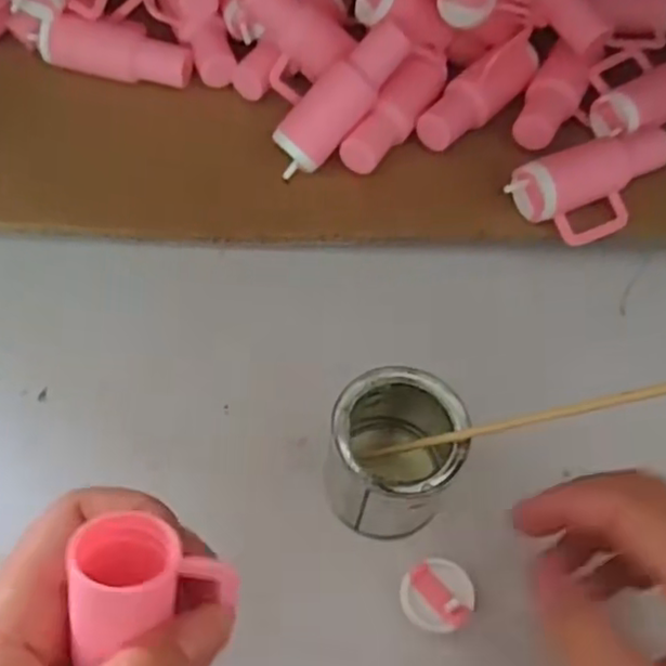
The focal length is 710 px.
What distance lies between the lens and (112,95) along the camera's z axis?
0.412m

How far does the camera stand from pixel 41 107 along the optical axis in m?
0.406

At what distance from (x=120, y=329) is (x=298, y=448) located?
106 millimetres

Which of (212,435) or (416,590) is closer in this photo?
(416,590)

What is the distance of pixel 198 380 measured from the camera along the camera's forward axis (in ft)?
1.114

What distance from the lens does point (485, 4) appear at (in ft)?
1.192

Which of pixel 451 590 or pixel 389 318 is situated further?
pixel 389 318

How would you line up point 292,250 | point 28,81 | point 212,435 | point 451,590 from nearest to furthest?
point 451,590
point 212,435
point 292,250
point 28,81

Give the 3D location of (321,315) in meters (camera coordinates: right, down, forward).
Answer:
(-0.006, -0.009, 0.356)

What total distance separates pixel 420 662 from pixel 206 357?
166mm

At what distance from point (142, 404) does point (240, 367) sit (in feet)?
0.162

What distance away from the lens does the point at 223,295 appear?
36.1 centimetres

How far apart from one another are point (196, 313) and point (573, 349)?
0.190 meters

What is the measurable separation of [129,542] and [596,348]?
25.6cm

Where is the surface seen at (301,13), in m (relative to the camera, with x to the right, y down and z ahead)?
(-0.016, -0.166, 0.377)

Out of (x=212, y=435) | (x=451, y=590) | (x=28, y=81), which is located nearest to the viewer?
(x=451, y=590)

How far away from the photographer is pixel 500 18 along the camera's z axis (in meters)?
0.398

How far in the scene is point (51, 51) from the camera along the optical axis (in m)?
0.399

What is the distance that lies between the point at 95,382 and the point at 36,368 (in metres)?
0.029

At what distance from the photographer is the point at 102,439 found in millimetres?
325

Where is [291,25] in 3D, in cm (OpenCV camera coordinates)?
(-2.2, -16.1, 37.8)

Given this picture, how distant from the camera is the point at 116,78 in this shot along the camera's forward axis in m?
0.408
